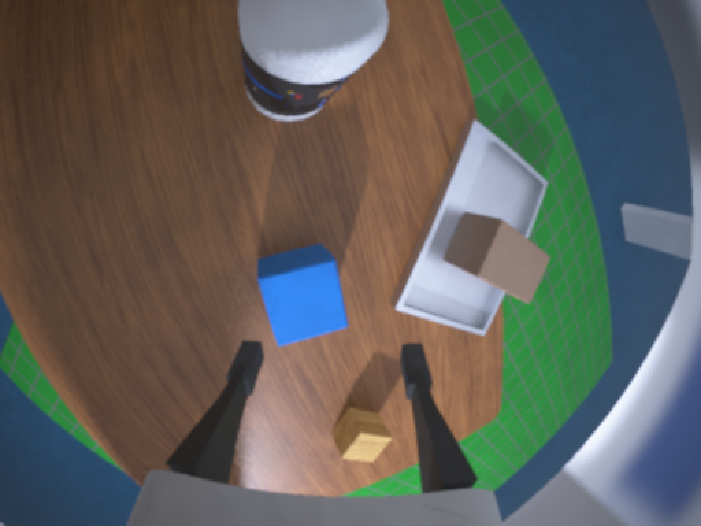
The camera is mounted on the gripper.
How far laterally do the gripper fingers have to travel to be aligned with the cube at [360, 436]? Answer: 1.7 cm to the right
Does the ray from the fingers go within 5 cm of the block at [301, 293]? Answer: yes
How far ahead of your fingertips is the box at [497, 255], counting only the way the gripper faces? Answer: ~8.1 cm
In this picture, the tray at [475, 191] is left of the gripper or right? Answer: right
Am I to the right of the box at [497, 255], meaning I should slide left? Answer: no
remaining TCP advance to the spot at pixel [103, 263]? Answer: ~4.6 cm
